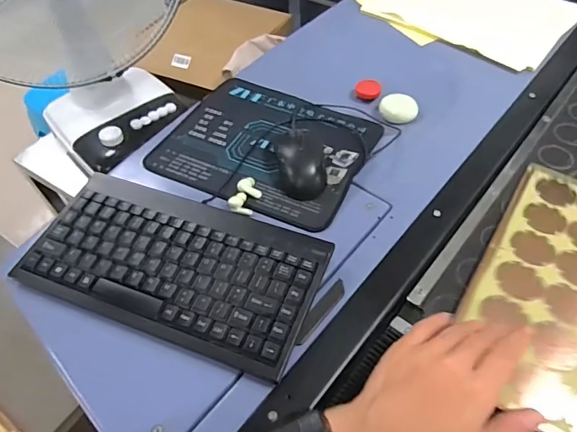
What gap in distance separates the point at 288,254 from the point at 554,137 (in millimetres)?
391

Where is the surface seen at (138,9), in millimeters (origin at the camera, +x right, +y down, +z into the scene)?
(-289, -399, 874)

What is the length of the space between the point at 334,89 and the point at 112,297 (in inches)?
17.45

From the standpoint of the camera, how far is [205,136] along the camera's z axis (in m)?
0.60

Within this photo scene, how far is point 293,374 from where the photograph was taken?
394 millimetres

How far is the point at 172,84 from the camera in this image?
1094 mm

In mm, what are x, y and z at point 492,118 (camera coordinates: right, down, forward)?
(282, -135, 607)

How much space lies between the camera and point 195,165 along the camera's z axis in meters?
0.57

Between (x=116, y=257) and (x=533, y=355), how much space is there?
0.41 m

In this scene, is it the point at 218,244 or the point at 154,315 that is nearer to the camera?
the point at 154,315

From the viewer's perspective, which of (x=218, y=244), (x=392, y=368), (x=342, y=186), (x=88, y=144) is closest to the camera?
(x=392, y=368)

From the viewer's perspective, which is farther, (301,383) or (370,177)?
(370,177)

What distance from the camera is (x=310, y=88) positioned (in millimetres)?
683

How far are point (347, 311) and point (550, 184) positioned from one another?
0.29 meters

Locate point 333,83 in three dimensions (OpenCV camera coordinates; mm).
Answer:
(69, -205, 690)

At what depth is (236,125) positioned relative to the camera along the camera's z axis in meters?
0.61

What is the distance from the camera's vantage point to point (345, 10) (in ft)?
2.60

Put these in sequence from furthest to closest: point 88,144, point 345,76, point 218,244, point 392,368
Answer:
1. point 88,144
2. point 345,76
3. point 218,244
4. point 392,368

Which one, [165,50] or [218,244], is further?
[165,50]

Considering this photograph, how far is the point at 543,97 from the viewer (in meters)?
0.62

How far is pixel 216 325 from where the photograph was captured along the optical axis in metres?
0.41

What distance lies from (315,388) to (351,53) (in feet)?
1.76

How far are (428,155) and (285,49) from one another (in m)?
0.32
